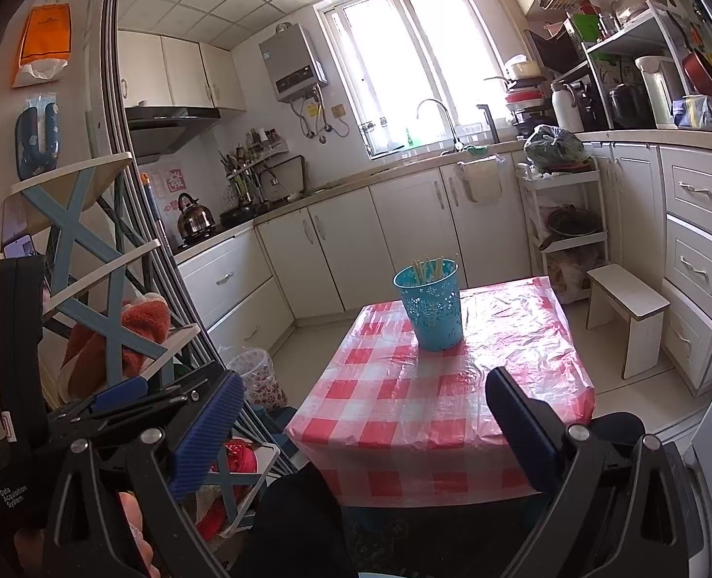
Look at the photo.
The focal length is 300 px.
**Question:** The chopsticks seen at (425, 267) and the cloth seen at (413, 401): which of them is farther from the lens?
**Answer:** chopsticks

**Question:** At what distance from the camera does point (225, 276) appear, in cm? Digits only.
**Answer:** 145.1

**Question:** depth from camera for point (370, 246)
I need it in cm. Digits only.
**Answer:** 159.4

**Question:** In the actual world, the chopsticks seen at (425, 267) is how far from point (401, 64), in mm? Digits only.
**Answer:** 1798

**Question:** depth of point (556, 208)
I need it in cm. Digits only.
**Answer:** 114.9

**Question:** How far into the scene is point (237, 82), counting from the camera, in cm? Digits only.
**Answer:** 181.7

